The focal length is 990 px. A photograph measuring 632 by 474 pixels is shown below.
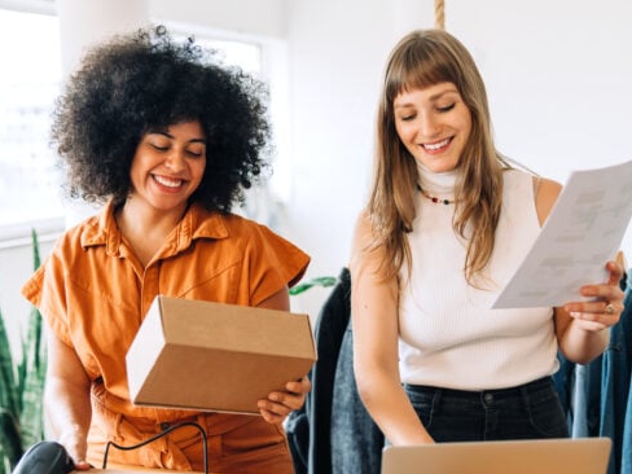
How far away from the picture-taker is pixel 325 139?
5.57m

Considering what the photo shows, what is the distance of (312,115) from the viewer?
221 inches

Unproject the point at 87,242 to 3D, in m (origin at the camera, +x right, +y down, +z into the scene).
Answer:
(-0.45, 0.01, 1.94)

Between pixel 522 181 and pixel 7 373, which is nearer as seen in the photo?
pixel 522 181

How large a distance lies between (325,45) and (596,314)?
3981mm

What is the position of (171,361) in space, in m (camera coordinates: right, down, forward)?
(-0.22, 0.19, 1.48)

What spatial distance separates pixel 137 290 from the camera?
190 cm

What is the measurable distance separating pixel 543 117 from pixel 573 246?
3.11 metres

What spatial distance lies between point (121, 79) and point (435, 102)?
2.27 feet

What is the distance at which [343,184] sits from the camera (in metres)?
5.53

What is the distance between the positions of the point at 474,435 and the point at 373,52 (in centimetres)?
376

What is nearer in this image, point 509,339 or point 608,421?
point 509,339

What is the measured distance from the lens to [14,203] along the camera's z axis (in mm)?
4160

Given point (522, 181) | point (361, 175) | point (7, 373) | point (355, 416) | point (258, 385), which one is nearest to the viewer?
point (258, 385)

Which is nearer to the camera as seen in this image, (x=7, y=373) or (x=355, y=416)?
(x=355, y=416)

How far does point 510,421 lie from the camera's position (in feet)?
6.04

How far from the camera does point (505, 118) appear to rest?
4.58 m

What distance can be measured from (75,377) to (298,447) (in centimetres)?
81

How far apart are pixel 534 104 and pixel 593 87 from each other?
0.91 feet

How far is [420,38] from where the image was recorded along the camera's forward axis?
1844 mm

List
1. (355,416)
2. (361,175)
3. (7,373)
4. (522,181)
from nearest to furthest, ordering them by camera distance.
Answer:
(522,181), (355,416), (7,373), (361,175)

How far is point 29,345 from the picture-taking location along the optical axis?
328 cm

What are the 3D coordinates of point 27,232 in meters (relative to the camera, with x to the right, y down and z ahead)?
(-1.21, -0.02, 4.13)
